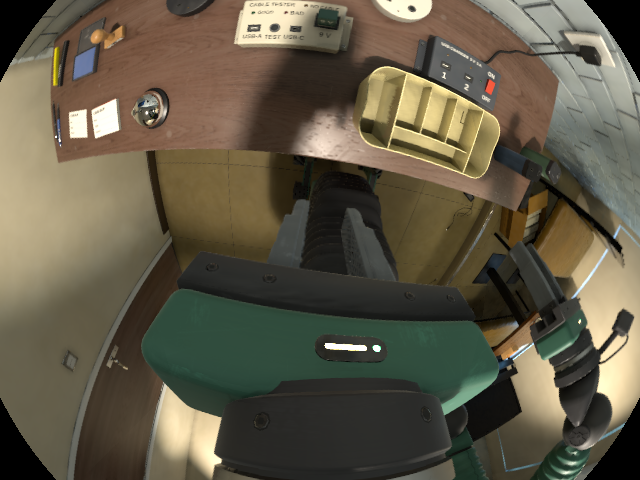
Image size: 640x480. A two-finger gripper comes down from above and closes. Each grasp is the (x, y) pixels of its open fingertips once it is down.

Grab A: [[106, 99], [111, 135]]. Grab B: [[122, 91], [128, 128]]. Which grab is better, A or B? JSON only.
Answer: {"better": "A", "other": "misses"}

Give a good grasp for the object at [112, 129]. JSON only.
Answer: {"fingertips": [[105, 99], [108, 136]]}

